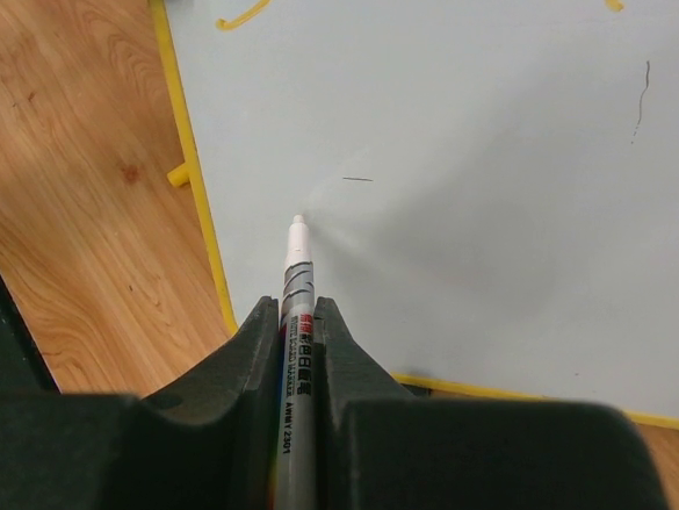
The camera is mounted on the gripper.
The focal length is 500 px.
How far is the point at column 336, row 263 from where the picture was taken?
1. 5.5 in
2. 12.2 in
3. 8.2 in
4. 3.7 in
3.
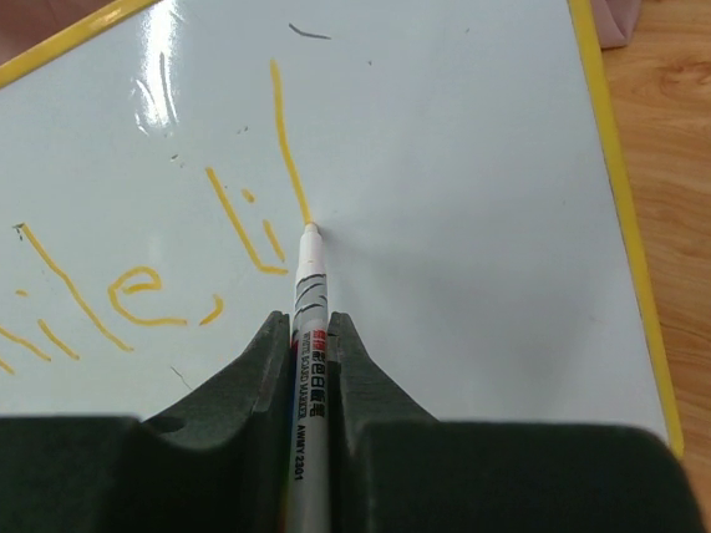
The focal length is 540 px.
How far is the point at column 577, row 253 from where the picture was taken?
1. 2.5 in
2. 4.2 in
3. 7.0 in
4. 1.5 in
3.
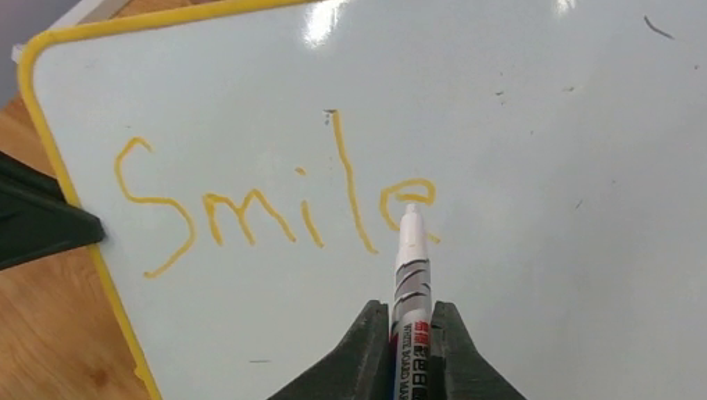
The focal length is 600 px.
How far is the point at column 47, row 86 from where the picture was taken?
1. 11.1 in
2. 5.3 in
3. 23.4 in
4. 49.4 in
1.
